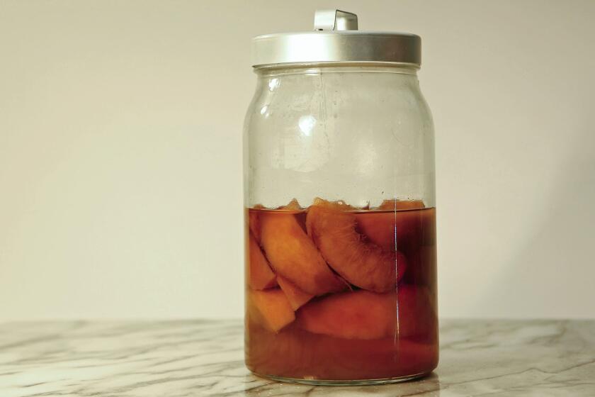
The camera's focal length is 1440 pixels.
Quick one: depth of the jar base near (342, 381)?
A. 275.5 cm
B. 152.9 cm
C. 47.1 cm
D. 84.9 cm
D

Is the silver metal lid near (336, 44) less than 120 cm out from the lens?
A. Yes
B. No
A

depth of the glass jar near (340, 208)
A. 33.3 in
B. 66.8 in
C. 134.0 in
A

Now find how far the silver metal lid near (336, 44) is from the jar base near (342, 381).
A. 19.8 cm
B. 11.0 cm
A

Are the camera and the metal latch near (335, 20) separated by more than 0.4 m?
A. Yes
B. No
A

